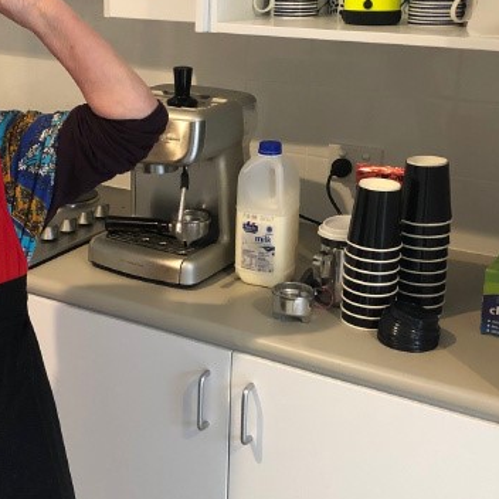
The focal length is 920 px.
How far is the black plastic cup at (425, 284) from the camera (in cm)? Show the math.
Edge pixels: (398, 283), (447, 283)
Actual size ≈ 8.3 cm
Apparent size = 447 - 398 = 49 px
Distance from the camera = focal length · actual size / apparent size = 920 · 8.3 / 49 = 155.8 cm
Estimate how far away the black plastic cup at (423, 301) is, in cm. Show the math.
Edge pixels: (396, 299), (444, 303)
Actual size ≈ 8.3 cm
Apparent size = √((444 - 396)² + (303 - 299)²) = 48 px
Distance from the camera = focal length · actual size / apparent size = 920 · 8.3 / 48 = 159.1 cm
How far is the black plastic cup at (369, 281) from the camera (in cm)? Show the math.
Edge pixels: (341, 280), (397, 286)
Actual size ≈ 9.7 cm
Apparent size = √((397 - 341)² + (286 - 280)²) = 56 px
Distance from the camera = focal length · actual size / apparent size = 920 · 9.7 / 56 = 159.4 cm
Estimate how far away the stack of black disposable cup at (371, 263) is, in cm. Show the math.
Edge pixels: (377, 177), (366, 330)
Actual size ≈ 25.8 cm
Apparent size = √((377 - 366)² + (330 - 177)²) = 153 px
Distance from the camera = focal length · actual size / apparent size = 920 · 25.8 / 153 = 155.1 cm
